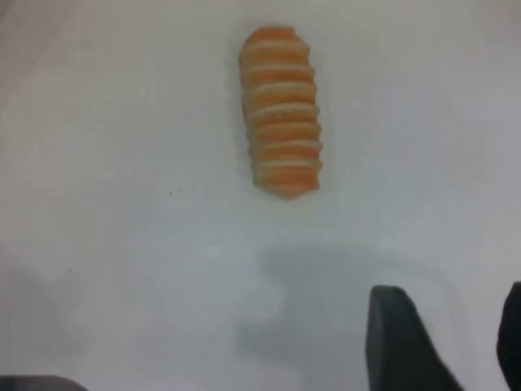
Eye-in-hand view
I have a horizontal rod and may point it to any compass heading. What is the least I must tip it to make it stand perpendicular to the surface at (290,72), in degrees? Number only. 77
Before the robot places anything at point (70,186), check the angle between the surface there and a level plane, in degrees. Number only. 0
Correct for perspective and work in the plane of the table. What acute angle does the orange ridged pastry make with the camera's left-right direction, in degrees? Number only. 84
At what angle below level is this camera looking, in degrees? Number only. 81
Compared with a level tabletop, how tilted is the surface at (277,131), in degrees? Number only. 9
